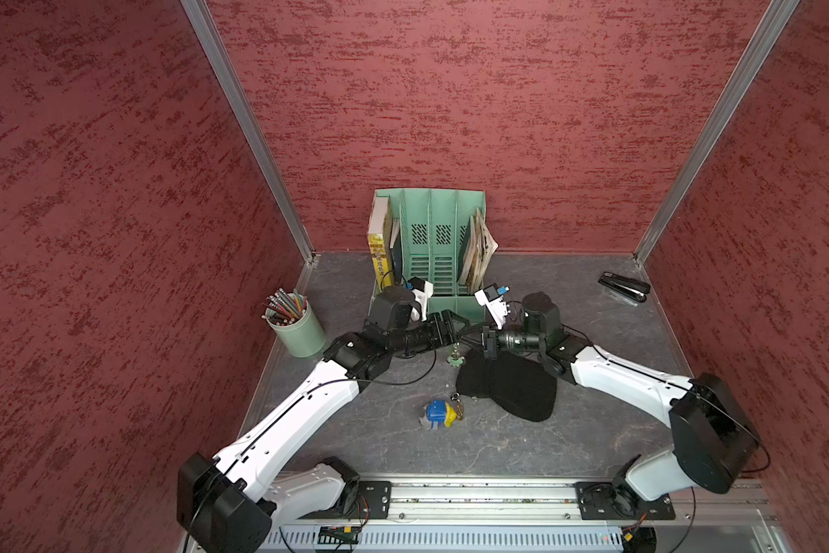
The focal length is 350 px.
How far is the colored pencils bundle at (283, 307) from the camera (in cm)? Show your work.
True size: about 9.0 cm
Endpoints: (268, 297), (298, 317)
Apparent size = sqrt((298 - 268)^2 + (317 - 297)^2) = 36 px
Distance = focal length * true size / apparent size = 350 * 9.0 / 36 = 87.5 cm
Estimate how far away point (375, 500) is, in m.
0.751
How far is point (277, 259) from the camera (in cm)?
106.7
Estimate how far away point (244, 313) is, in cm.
90.9
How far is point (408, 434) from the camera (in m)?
0.850
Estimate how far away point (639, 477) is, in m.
0.620
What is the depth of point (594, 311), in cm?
109.0
